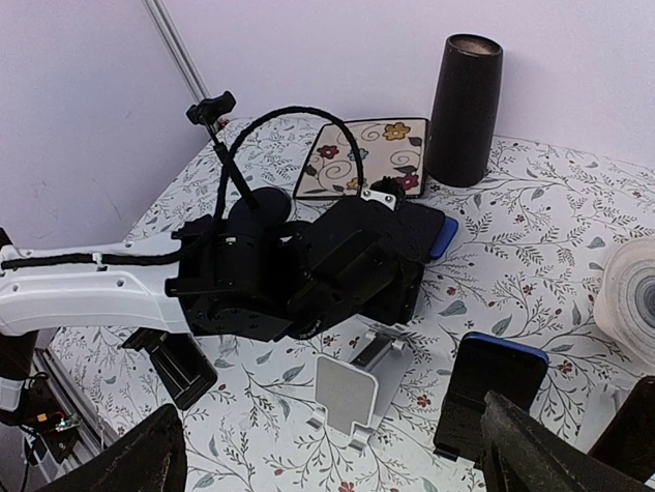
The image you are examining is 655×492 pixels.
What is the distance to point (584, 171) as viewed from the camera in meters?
0.454

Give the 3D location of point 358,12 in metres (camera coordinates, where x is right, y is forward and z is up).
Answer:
(0.051, 0.496, 0.385)

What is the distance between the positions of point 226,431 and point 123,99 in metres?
0.705

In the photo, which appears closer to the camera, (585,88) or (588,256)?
(588,256)

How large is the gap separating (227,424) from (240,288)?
0.254 m

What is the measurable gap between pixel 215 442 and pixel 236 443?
0.029 m

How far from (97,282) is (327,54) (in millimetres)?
566

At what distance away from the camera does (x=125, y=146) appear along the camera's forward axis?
69.7 centimetres

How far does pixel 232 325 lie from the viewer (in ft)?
0.770

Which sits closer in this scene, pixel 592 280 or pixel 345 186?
pixel 592 280

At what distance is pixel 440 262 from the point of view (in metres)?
0.437

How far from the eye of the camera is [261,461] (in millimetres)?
339

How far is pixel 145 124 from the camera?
727 mm

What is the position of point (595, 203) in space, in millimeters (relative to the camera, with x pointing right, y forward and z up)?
(395, 414, 62)

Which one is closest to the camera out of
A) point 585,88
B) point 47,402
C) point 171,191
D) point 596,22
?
point 596,22

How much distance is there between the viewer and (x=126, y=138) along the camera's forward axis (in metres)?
0.692

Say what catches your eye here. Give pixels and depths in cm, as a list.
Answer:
- silver phone stand (353,397): 29.9 cm
- white roll (632,298): 30.9 cm

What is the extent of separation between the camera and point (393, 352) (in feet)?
1.245
